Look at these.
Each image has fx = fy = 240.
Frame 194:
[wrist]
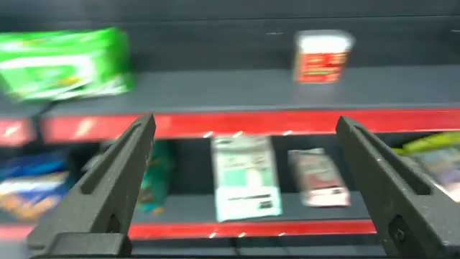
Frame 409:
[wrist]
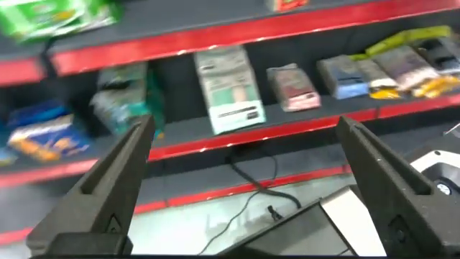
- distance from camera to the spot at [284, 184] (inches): 46.4
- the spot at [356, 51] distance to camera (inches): 39.7
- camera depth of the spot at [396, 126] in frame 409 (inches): 49.0
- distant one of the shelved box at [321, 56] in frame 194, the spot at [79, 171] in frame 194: spot at [79, 171] in frame 194
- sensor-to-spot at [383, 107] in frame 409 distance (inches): 33.1
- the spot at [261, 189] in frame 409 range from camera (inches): 44.8
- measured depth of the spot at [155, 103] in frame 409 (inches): 30.9
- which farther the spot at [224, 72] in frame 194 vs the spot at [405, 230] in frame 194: spot at [224, 72] in frame 194
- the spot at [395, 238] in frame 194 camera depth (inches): 3.3
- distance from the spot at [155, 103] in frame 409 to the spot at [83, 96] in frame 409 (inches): 11.0
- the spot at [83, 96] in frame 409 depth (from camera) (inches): 32.8
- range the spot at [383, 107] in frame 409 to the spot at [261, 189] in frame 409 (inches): 24.3
